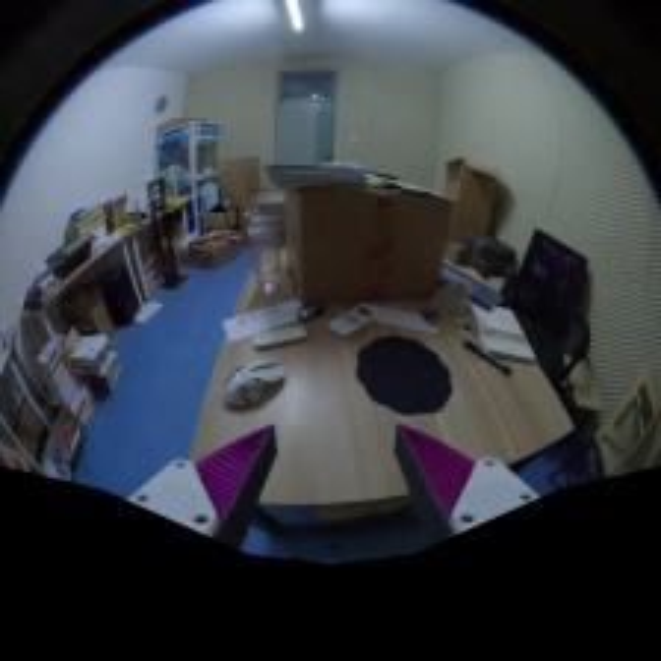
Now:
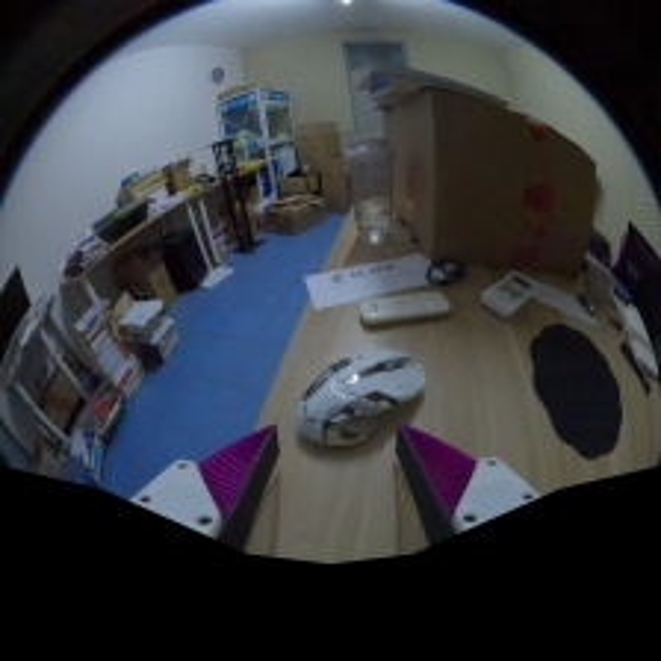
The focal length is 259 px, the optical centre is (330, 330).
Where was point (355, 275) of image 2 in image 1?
[253, 318]
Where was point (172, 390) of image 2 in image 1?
[122, 416]
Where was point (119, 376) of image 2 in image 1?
[76, 405]
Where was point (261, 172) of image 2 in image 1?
[186, 208]
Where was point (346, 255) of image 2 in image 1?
[249, 302]
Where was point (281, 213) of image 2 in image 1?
[203, 249]
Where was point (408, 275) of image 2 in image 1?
[285, 315]
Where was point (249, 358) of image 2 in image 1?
[182, 384]
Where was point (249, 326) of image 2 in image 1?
[179, 356]
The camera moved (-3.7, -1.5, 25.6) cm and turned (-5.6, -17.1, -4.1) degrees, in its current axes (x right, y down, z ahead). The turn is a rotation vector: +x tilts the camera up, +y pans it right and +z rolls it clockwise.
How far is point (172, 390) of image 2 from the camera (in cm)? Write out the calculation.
In image 1: (122, 416)
Lens distortion: too large to triangulate
Estimated depth ≈ 117.1 cm
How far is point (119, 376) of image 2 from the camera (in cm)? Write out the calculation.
In image 1: (76, 405)
Lens distortion: too large to triangulate
Estimated depth ≈ 107.0 cm
